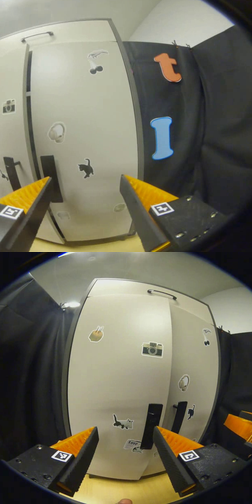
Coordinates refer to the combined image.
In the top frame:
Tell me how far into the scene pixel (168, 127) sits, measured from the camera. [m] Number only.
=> 0.898
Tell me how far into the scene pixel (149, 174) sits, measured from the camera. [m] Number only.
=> 0.906
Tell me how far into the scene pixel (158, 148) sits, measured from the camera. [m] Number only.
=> 0.898
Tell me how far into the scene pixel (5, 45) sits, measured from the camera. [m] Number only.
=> 0.240
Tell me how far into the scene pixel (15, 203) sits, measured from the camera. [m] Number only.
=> 0.059
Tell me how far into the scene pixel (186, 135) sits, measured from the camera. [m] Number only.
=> 0.905
